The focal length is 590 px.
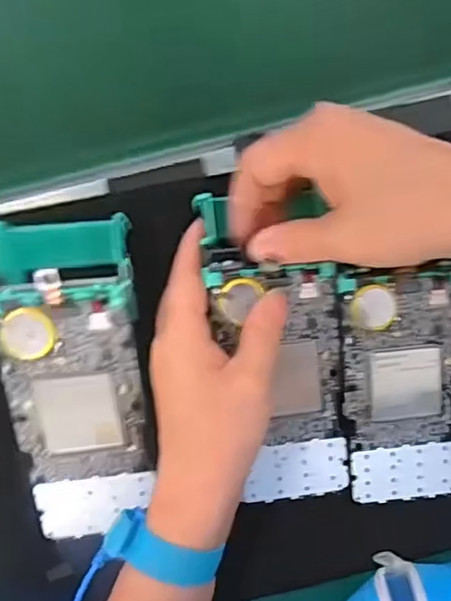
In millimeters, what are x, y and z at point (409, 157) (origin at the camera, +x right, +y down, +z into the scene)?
(79, -58, 263)

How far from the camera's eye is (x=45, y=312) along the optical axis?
0.32 meters

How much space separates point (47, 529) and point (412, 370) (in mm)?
225

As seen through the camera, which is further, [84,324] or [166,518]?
[84,324]

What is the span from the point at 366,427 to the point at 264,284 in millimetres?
99

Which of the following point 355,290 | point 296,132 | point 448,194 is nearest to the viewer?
point 448,194

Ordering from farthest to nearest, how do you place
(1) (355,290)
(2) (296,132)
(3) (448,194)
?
(1) (355,290)
(2) (296,132)
(3) (448,194)

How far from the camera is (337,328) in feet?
1.07

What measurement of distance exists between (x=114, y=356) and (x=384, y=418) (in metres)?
0.15

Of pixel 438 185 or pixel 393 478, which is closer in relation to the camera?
pixel 438 185

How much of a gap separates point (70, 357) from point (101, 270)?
0.05 metres

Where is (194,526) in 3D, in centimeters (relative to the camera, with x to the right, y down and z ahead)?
(-1.5, 10.8, 27.0)

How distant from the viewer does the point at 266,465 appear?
0.34m

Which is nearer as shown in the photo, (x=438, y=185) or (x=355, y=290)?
(x=438, y=185)

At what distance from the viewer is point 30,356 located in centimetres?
32.0

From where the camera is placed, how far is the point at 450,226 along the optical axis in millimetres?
260

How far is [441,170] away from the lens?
0.852 feet

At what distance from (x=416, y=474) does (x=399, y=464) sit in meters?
0.01

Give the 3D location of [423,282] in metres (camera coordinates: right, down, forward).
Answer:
(0.108, -0.009, 0.321)

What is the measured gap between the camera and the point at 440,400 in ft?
1.06

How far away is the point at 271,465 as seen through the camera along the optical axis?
1.101 feet

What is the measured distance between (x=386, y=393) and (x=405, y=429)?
26mm

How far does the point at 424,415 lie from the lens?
1.065 feet
